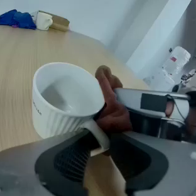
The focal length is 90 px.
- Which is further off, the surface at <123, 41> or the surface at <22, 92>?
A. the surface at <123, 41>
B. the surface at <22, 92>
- A
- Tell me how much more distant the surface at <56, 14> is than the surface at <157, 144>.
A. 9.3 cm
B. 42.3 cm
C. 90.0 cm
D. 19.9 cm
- B
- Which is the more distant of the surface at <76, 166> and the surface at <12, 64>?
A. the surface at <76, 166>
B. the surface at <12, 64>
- B
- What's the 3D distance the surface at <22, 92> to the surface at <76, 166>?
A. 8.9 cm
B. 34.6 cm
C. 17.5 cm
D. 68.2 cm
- C
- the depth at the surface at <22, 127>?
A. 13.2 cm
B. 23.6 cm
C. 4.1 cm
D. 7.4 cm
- A
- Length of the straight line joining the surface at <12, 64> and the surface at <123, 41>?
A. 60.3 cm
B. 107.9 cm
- B
